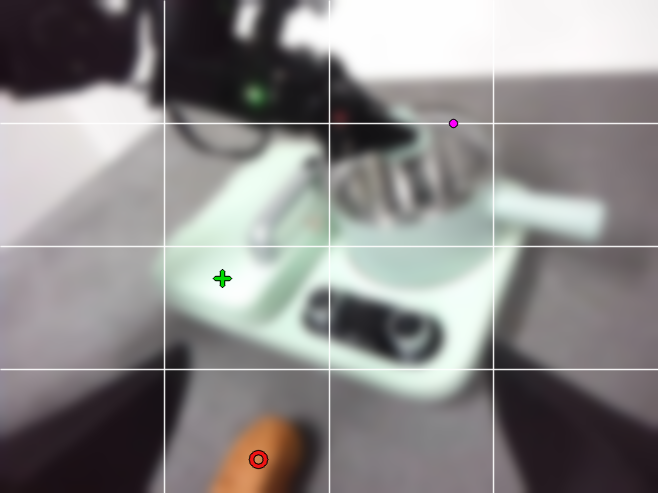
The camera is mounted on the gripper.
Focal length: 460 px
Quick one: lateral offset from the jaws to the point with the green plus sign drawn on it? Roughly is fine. Left 11 cm.
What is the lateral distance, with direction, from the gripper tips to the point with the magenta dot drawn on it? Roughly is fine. Right 11 cm.
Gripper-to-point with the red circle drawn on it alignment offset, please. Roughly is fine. Left 6 cm / down 21 cm.
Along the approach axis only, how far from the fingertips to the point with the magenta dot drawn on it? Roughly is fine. 33 cm.
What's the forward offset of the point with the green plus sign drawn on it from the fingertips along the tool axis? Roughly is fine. 31 cm.
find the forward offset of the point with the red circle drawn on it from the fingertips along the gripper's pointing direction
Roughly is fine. 17 cm.
